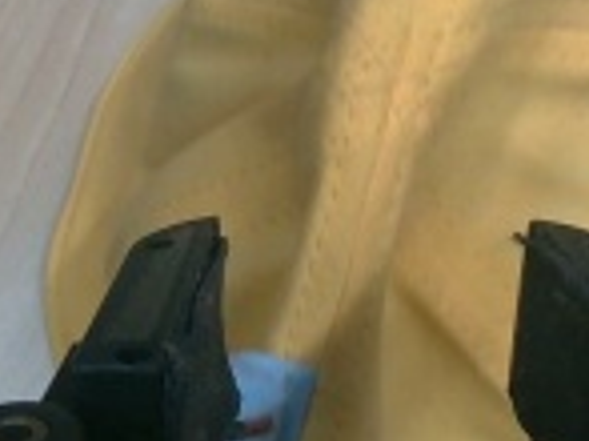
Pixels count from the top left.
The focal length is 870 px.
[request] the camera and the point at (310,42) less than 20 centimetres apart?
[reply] Yep.
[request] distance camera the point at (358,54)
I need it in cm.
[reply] 12.9 centimetres.
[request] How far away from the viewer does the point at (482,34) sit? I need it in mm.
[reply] 146 millimetres.
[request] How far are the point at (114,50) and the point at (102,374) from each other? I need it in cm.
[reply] 21.6 centimetres.
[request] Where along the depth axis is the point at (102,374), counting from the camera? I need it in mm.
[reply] 76 millimetres.
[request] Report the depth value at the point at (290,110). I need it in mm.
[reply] 150 millimetres.
